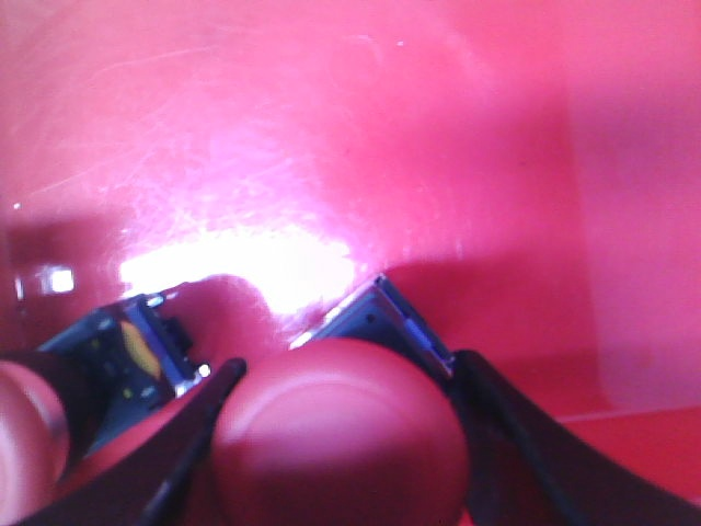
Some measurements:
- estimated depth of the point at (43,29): 16.1 cm
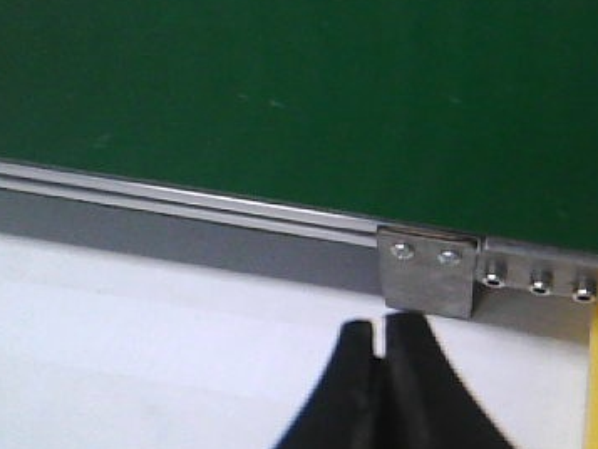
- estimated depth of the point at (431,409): 8.7 cm
